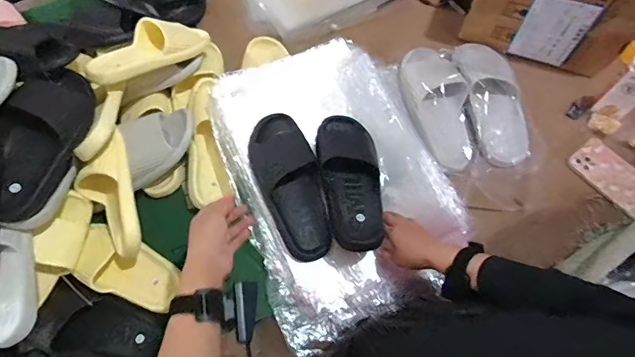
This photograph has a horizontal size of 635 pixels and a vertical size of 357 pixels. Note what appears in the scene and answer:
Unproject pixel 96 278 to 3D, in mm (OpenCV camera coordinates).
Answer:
(-371, 167, 714)

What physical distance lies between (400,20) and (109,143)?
2.095ft

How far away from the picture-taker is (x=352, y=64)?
79.4 centimetres

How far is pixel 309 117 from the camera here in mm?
780

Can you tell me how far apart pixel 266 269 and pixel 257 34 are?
1.696ft

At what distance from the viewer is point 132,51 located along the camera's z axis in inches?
29.89

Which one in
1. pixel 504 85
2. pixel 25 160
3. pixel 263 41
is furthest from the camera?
pixel 263 41

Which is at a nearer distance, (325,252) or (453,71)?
(325,252)

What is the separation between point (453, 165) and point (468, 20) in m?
0.314

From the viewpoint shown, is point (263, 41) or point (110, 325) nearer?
point (110, 325)

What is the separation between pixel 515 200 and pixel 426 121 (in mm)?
211

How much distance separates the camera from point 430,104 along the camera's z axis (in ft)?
2.532

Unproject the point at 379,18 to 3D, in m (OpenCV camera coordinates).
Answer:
(0.135, -0.347, 0.924)

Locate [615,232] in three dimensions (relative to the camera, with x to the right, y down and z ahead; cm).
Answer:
(50.3, 9.1, 71.9)

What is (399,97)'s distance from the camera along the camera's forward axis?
31.72 inches

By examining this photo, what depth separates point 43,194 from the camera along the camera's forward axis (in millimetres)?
668

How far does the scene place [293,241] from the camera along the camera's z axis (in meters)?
0.708

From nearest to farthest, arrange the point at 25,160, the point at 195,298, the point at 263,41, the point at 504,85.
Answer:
the point at 195,298 < the point at 25,160 < the point at 504,85 < the point at 263,41

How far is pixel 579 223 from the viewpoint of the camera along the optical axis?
0.742 m

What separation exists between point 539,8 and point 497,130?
219 mm

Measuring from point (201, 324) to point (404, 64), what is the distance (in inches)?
24.23

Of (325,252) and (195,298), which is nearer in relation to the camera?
(195,298)

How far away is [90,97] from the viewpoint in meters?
0.707
